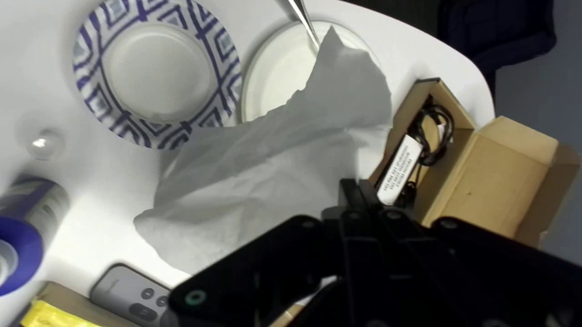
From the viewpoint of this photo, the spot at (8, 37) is 28.8 cm away.
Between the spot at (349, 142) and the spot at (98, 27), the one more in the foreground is the spot at (349, 142).
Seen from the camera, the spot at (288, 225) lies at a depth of 12.0 cm.
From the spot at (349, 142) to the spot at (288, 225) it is 7.6 cm.
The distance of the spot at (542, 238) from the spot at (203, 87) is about 48.0 cm.
